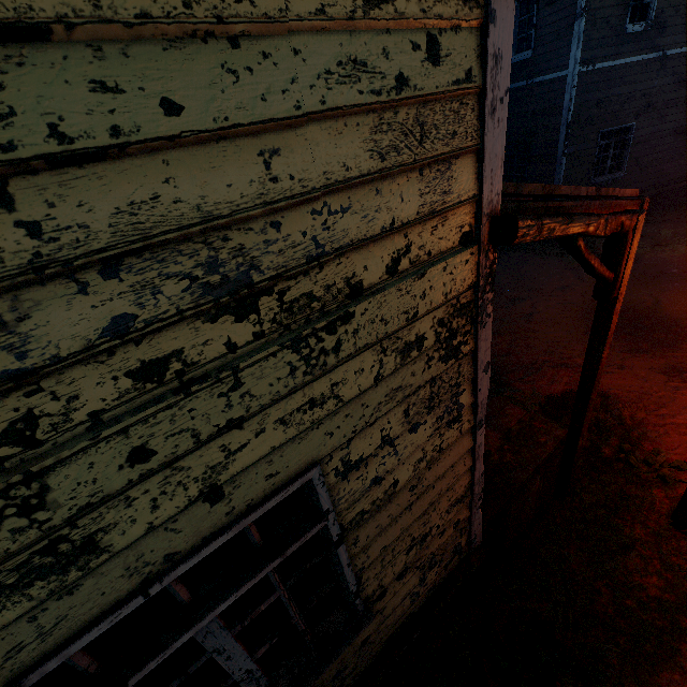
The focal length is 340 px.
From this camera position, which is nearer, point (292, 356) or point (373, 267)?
point (292, 356)

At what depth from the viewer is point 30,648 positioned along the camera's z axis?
3.44ft

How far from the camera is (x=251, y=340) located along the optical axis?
1.18m

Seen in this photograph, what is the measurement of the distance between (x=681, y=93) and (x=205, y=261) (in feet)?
55.3

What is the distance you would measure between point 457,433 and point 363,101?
6.47 ft

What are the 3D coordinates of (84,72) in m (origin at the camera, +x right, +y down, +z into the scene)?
(-0.55, -0.58, 0.73)

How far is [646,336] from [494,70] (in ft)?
26.7

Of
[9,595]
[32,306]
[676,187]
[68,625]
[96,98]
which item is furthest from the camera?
[676,187]

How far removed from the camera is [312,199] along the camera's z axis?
1.14 metres

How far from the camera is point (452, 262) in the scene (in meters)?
1.68

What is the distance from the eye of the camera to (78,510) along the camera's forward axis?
1.00 meters

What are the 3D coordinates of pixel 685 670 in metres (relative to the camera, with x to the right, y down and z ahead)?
(3.08, 2.94, 3.09)

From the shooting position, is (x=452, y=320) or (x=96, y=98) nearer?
(x=96, y=98)

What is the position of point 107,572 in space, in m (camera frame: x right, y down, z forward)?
(-0.77, 0.75, 1.13)

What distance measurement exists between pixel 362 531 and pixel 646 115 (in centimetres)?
1557

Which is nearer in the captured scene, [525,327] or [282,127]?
[282,127]

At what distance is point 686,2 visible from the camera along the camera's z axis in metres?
9.70

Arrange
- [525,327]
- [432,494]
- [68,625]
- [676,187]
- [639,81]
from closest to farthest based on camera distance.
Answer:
[68,625]
[432,494]
[525,327]
[639,81]
[676,187]

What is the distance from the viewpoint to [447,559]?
3000 mm

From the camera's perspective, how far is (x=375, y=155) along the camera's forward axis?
122 cm

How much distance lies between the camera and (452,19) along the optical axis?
48.4 inches

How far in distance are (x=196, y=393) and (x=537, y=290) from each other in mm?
10498

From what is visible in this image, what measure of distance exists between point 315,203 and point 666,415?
6908mm
